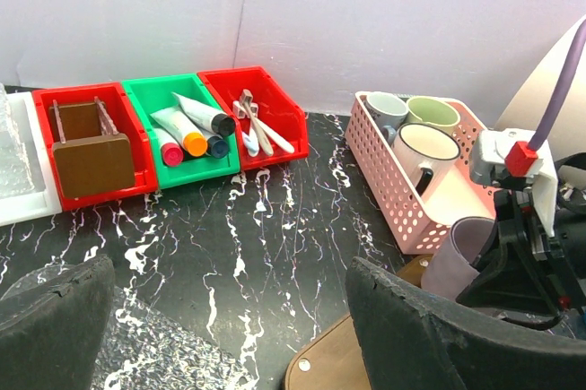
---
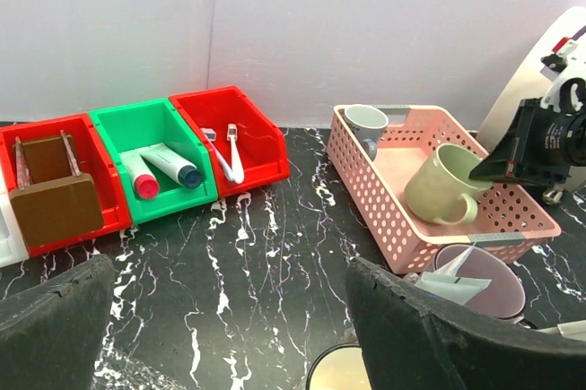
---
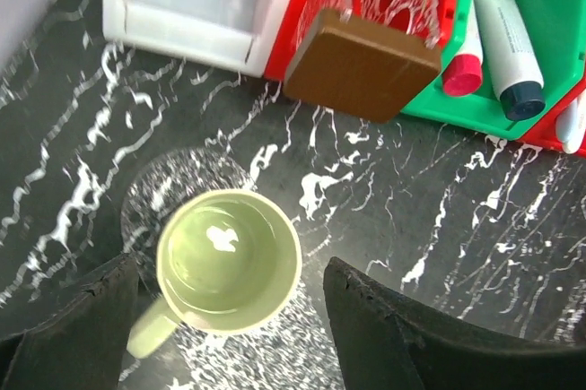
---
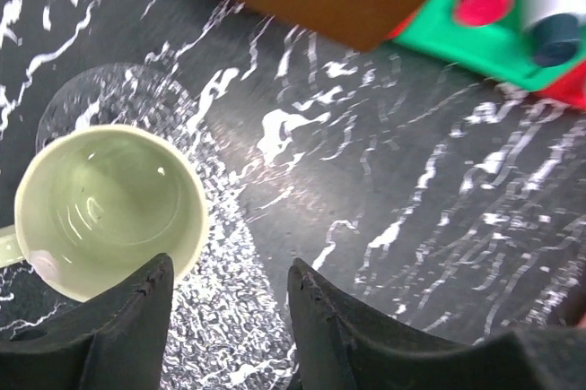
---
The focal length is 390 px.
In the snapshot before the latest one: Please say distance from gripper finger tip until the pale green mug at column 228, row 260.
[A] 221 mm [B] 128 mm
B
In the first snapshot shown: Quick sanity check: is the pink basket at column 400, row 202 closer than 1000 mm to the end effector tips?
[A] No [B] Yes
B
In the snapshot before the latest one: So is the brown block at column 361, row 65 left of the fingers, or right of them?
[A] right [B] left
A
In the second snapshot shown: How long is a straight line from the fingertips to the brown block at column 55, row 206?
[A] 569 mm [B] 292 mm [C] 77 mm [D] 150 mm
B
